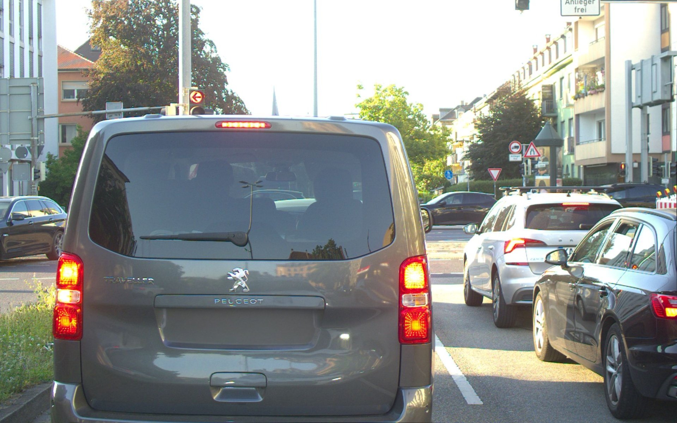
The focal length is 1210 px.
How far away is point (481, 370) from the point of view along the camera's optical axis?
34.7 ft

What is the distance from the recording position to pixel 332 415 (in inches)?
215

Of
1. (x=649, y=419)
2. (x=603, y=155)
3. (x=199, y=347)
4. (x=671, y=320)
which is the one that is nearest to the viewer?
(x=199, y=347)

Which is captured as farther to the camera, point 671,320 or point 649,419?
point 649,419

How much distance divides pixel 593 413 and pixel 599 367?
15.5 inches

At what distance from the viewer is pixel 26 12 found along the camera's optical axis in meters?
78.3

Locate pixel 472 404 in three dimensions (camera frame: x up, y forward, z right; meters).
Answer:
(-1.42, 8.78, 0.99)

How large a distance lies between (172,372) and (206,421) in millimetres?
268

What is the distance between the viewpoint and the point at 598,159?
70553mm

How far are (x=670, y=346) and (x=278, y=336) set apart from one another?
10.0 feet

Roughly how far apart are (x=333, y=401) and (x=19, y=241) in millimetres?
20988

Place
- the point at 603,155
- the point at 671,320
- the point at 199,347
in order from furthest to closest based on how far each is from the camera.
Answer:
1. the point at 603,155
2. the point at 671,320
3. the point at 199,347

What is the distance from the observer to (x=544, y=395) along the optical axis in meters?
9.43

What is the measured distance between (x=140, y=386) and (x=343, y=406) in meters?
0.93

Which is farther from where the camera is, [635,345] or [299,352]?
[635,345]

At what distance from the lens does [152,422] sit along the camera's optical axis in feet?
18.1

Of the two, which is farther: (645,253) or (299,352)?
(645,253)

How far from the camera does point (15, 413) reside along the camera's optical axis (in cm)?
782

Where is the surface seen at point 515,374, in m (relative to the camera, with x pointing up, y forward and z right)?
(-1.43, 10.39, 1.54)

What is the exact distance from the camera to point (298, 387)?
215 inches

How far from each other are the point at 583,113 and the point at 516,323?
66.8 meters

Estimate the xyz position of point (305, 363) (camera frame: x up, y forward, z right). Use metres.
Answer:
(-0.71, 5.54, -0.14)

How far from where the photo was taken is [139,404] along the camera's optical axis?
5487 millimetres
